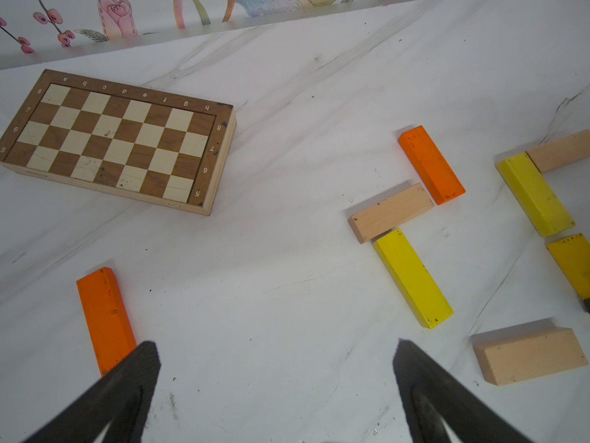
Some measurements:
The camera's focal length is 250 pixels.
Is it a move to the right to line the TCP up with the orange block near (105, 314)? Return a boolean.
False
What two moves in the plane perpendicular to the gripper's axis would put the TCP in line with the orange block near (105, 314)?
16.1 cm left and 9.4 cm down
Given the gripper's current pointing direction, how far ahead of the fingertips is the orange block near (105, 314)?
10.7 cm
